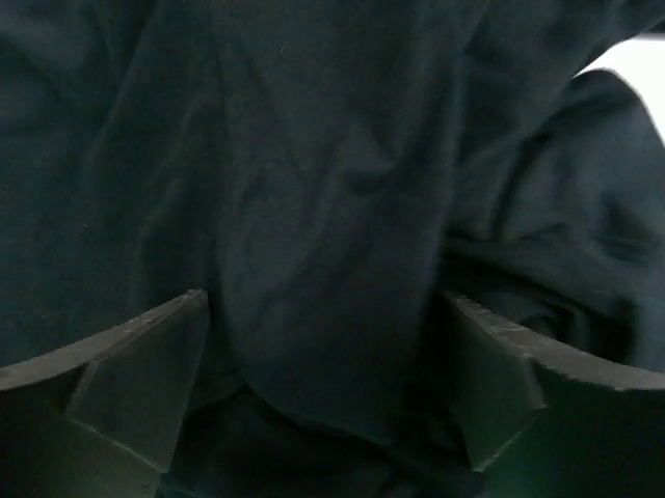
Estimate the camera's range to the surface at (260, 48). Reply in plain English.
The distance between the lens and the surface at (260, 48) is 13.0 cm.
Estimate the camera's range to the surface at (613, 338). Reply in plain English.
The distance between the lens and the surface at (613, 338) is 13.4 cm.
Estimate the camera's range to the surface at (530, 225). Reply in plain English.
The distance between the lens and the surface at (530, 225) is 13.4 cm.
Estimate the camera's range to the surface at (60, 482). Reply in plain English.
The distance between the lens and the surface at (60, 482) is 7.6 cm.
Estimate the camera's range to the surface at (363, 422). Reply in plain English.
The distance between the lens and the surface at (363, 422) is 13.3 cm.
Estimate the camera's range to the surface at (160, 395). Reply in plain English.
The distance between the lens and the surface at (160, 395) is 11.5 cm.
